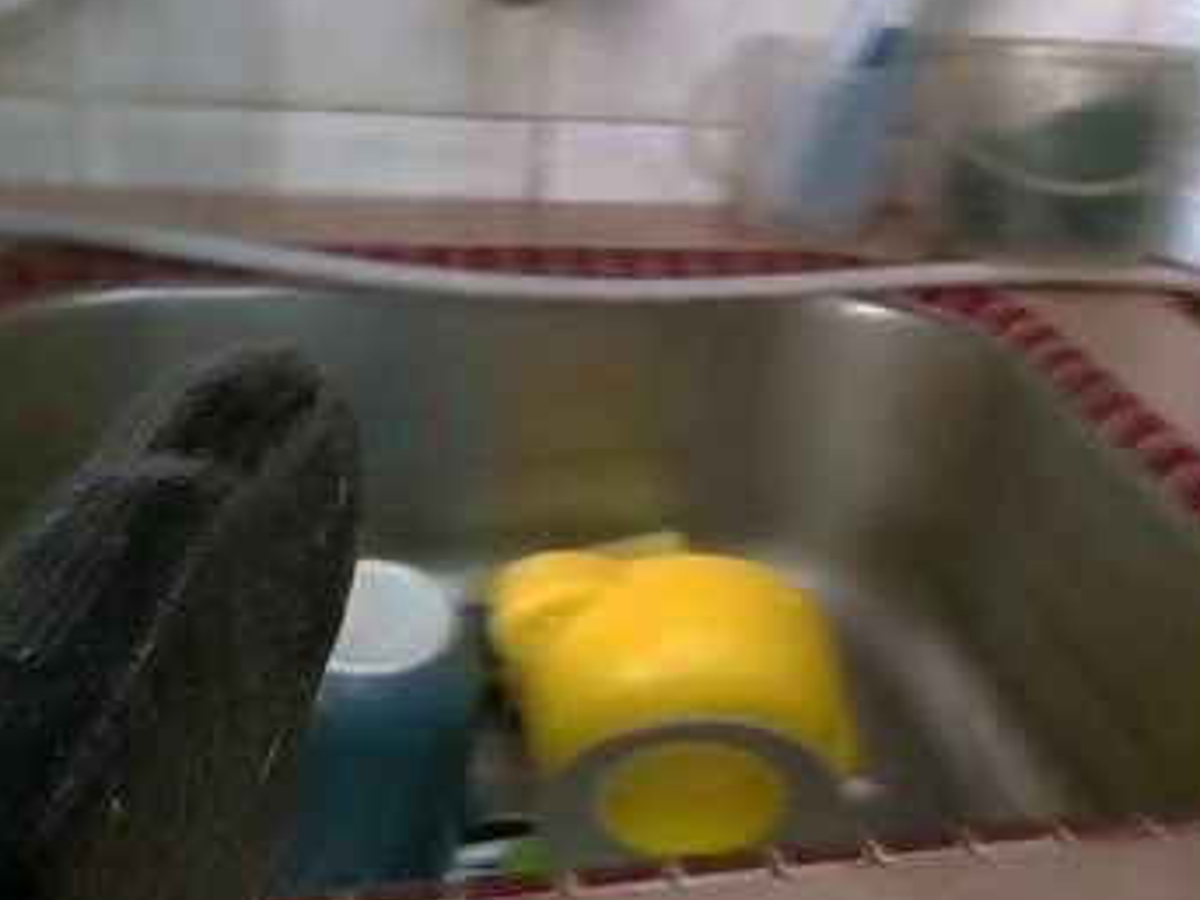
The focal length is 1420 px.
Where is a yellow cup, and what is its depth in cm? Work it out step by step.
Location: (676, 684)
Edges: (519, 703), (844, 703)
Size in the image = 844 - 519 = 325 px
Real size ≈ 10.5 cm
Depth = focal length × real size / size in the image = 1420 × 10.5 / 325 = 45.9 cm
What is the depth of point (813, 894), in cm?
25.4
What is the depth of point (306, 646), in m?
0.092
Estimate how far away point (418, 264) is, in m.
0.545
